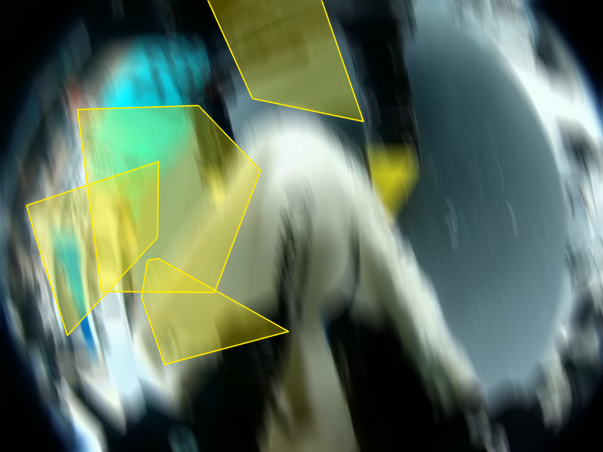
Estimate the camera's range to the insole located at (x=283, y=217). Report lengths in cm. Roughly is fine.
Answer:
~11 cm.
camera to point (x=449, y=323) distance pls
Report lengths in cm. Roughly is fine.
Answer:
~8 cm.
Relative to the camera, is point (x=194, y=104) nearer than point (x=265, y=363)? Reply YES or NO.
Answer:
NO.
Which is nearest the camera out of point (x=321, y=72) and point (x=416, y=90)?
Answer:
Point (x=416, y=90).
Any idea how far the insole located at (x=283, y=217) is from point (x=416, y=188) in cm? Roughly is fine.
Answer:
~8 cm.
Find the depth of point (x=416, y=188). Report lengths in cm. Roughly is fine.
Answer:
~10 cm.
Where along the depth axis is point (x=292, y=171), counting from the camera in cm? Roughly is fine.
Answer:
~11 cm.
